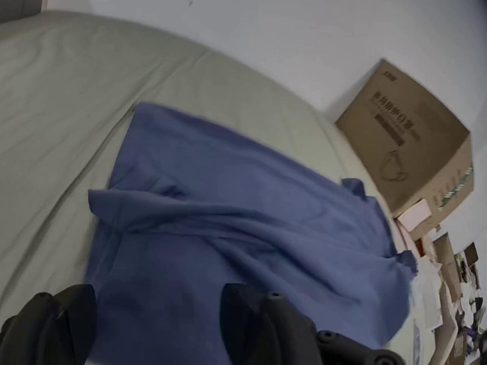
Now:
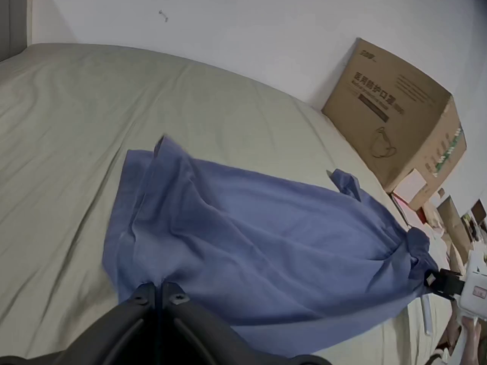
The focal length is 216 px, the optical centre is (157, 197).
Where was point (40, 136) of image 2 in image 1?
[33, 91]
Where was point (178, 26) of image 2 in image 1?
[202, 12]
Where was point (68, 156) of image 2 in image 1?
[61, 115]
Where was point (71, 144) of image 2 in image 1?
[68, 104]
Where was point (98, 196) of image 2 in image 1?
[89, 165]
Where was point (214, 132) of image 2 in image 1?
[232, 119]
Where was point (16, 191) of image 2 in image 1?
out of view
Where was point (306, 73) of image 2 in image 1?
[325, 82]
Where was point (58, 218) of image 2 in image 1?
[34, 187]
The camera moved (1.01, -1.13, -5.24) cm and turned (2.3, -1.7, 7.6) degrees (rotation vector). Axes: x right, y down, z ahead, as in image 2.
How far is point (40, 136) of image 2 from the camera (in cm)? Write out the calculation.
In image 1: (33, 91)
Lens distortion: too large to triangulate
Depth by eye ≈ 28.4 cm
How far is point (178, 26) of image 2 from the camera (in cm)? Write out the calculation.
In image 1: (202, 12)
Lens distortion: too large to triangulate
Depth by eye ≈ 70.0 cm
